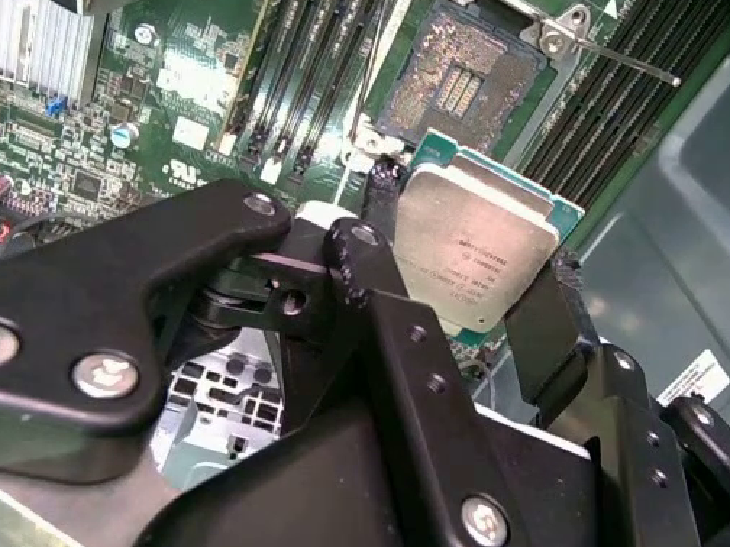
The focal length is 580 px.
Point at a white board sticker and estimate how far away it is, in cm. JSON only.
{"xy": [706, 379], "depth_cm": 18.4}
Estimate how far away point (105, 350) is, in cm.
6.3
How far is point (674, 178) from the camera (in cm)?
24.0
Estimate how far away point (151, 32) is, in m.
0.223
